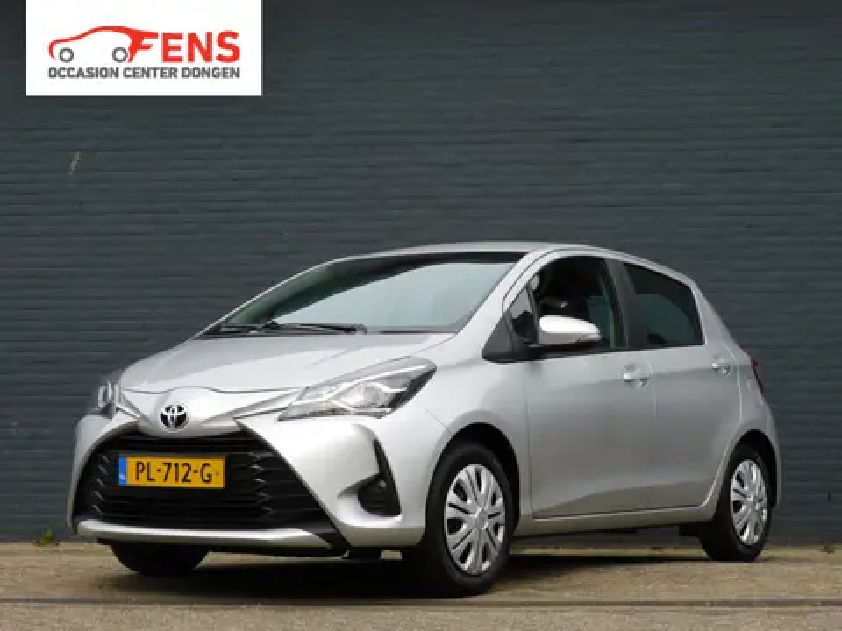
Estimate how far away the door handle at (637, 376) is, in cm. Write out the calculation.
Edges: (622, 375), (650, 375)
True span ≈ 12.3 cm
Span in pixels = 650 - 622 = 28 px
Focal length ≈ 1950 px
Distance from the camera = focal length · true span / span in pixels = 1950 · 12.3 / 28 = 856.6 cm
